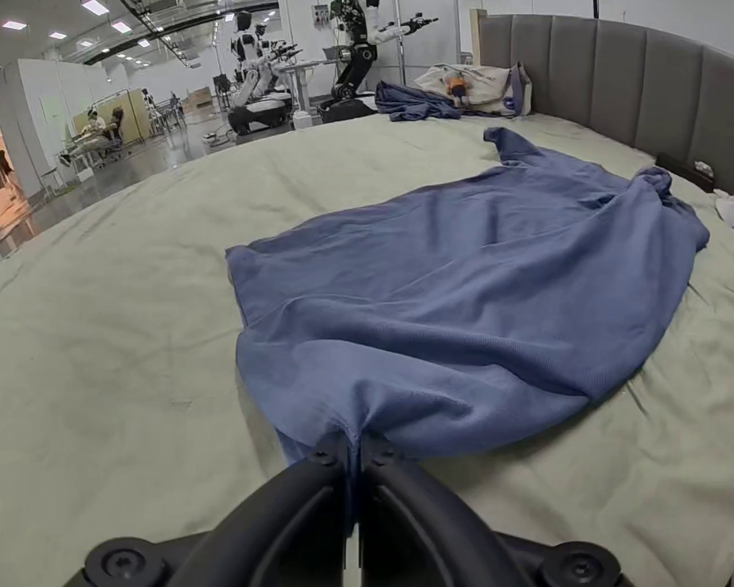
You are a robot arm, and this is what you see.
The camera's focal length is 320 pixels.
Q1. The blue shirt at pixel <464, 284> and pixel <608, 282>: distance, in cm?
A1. 13 centimeters

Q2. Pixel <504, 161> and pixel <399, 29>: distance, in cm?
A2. 234 centimeters

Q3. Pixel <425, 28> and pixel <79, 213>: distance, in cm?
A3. 313 centimeters

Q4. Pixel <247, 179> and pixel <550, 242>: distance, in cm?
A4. 52 centimeters

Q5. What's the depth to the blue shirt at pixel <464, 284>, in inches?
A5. 9 inches

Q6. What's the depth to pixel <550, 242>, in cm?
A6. 27 centimeters

